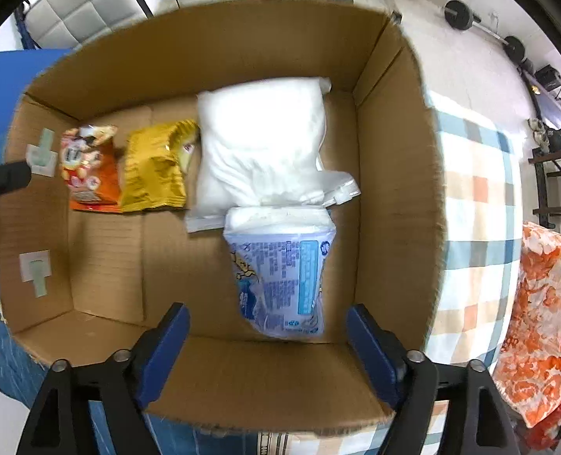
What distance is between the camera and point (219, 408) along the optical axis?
0.354ft

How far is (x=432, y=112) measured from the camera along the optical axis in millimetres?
96

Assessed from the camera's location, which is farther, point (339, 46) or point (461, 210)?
point (461, 210)

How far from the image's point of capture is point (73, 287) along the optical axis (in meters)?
0.20

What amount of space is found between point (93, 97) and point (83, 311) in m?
0.24

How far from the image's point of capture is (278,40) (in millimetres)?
136

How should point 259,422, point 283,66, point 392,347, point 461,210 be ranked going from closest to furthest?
point 392,347 < point 259,422 < point 283,66 < point 461,210

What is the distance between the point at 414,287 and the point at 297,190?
0.297ft

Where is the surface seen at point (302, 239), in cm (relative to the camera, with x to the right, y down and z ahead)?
(1.2, 0.6, 13.0)

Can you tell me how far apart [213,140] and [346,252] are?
0.14 m

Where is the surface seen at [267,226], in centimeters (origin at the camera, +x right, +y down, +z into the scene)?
(-0.7, -0.1, 14.0)

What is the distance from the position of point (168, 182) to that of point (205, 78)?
0.327 ft

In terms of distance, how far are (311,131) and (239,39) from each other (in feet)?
0.29

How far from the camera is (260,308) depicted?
15.5cm

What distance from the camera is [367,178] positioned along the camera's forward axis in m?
0.18

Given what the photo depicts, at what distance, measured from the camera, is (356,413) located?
105mm

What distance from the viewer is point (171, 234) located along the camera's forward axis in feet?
0.66

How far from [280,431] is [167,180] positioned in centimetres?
19.3

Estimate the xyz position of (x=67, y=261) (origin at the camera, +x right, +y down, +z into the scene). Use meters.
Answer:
(-0.250, 0.035, 0.198)

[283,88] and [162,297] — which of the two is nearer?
[283,88]

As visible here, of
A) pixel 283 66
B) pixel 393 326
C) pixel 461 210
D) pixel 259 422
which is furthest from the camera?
pixel 461 210

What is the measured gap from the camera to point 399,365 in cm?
6.5
